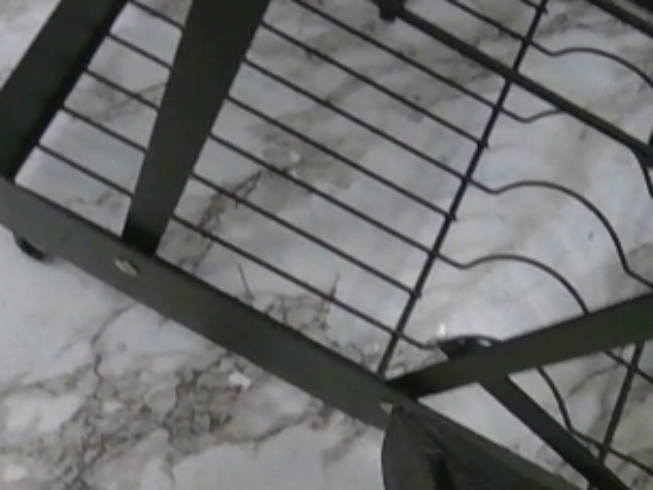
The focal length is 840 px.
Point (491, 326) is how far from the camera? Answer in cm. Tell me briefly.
About 35.2 cm.

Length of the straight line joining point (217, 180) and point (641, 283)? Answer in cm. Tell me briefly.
They're about 18.7 cm apart.

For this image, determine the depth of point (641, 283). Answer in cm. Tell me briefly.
It's roughly 37.9 cm from the lens.

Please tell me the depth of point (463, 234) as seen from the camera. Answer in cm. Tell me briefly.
Around 36.2 cm.

